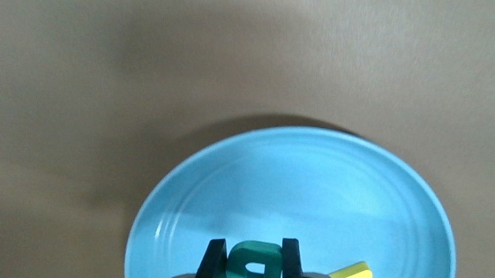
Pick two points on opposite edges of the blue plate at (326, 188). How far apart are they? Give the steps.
True span ≈ 17.2 cm
Opposite edges: (143, 204), (452, 233)
Apparent span = √((452 − 143)² + (233 − 204)²) = 310 px
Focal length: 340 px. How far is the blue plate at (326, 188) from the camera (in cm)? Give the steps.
Depth = focal length × true span / apparent span = 340 × 17.2 / 310 = 18.9 cm
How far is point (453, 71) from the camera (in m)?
0.19
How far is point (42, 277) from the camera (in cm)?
22.6
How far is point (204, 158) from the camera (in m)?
0.18
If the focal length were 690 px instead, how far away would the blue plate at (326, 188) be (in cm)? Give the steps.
Depth = focal length × true span / apparent span = 690 × 17.2 / 310 = 38.3 cm
